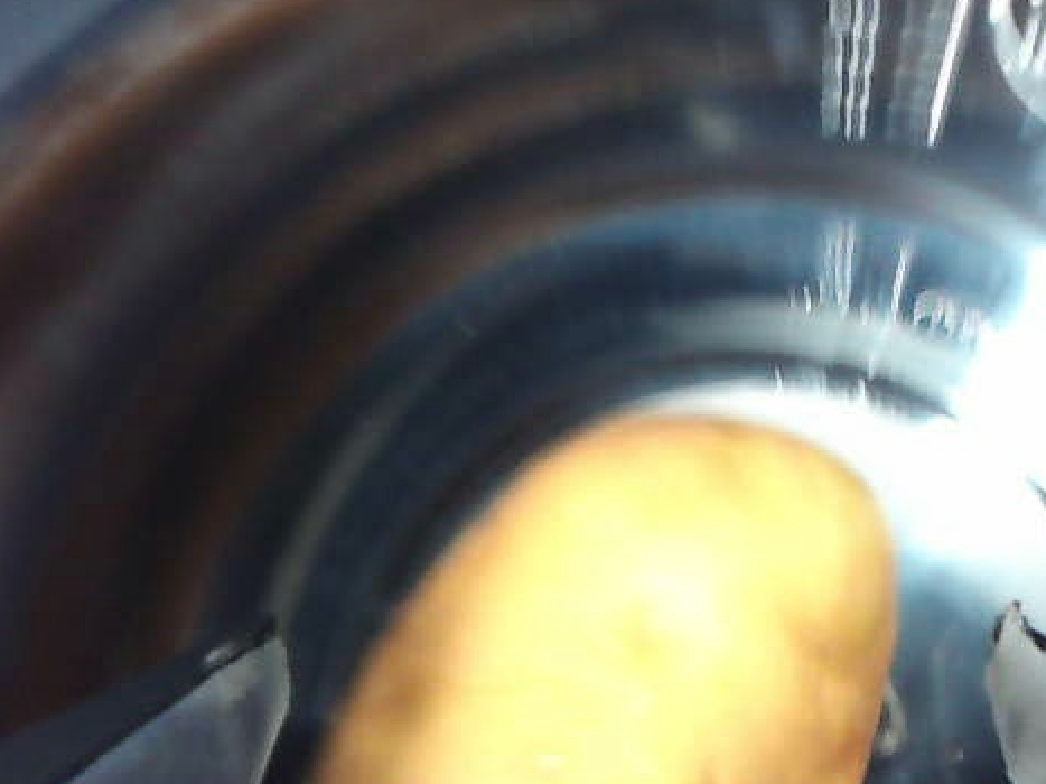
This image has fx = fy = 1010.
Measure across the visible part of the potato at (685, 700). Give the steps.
Real span ≈ 6.0 cm
Edge pixels: (348, 700), (881, 700)
Span in the image = 881 − 348 = 533 px
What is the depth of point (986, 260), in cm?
16.4
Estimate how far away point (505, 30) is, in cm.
12.7
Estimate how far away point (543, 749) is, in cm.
10.1
